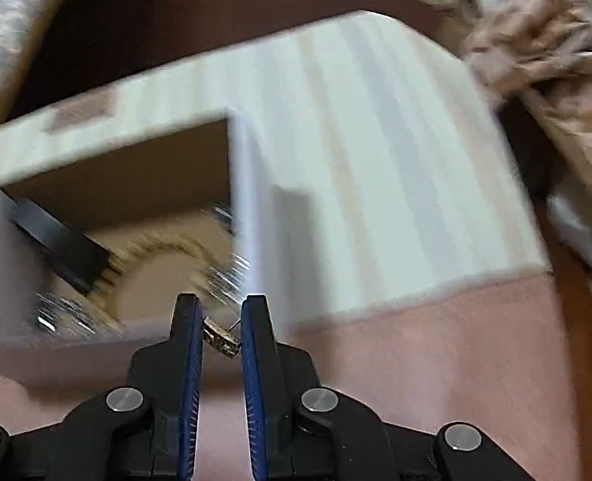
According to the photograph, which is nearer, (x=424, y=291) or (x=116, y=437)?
(x=116, y=437)

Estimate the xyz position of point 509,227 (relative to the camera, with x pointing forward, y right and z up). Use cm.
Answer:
(24.5, 12.1, 0.4)

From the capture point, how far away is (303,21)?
1.173 m

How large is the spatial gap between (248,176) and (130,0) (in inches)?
66.27

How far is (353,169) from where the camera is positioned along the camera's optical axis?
0.945 ft

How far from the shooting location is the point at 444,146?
28.0 centimetres

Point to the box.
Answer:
(262, 197)

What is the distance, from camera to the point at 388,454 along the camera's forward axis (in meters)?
0.068

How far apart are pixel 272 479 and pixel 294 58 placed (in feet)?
1.118

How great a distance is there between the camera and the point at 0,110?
61.0cm

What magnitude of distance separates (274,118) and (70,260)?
172 millimetres

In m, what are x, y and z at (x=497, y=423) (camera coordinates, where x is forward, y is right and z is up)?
(0.195, 0.097, -0.087)

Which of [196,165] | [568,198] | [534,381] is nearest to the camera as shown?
[534,381]

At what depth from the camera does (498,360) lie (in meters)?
0.210

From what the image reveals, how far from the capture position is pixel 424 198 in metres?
0.266

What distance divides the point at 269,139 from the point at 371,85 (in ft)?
0.273

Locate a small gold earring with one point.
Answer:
[221, 336]

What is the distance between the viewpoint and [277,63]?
35.8 cm

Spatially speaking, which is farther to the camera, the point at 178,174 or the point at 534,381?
the point at 178,174
